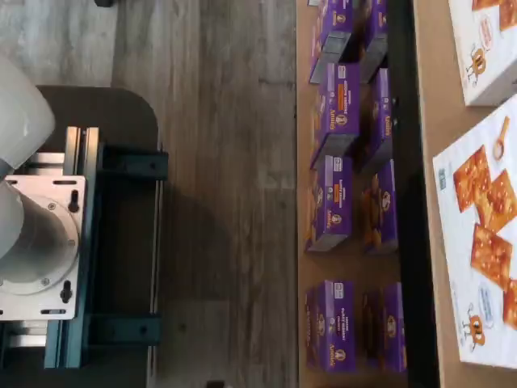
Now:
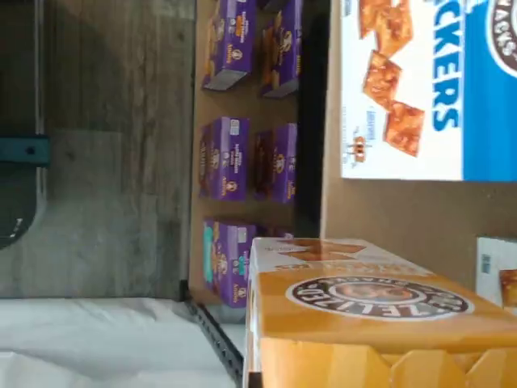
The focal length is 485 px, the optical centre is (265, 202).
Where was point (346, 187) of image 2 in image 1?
[468, 375]
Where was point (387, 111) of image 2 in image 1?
[502, 290]
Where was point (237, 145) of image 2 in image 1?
[342, 309]
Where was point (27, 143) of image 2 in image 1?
[140, 322]
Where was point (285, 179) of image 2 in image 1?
[398, 343]
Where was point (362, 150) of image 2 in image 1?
[480, 332]
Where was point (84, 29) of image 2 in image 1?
[197, 208]
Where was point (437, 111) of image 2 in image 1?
out of view
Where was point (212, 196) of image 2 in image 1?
[320, 366]
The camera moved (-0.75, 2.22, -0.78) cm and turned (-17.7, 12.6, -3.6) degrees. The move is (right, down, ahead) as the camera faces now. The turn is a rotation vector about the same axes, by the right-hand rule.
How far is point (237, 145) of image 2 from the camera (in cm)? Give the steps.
Same point in image 1: (342, 309)
Lens distortion: small
Without the rotation = (342, 309) rotated by (17.7, -12.6, 3.6) degrees = (231, 158)
Disparity in y = 158 - 145 = 13 px
Pixels from centre = 158 - 202 = -44 px
Depth = (focal length * move down - pixels from centre * move ahead) / disparity = (485 * 2.22 - (-44) * (-0.78)) / 13 = (1076.7 - 34.32) / 13 = 1042.38 / 13 = 80.2 cm
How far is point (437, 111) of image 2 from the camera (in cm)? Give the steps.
Same point in image 1: out of view, so can't triangulate
Depth ≈ 25.4 cm
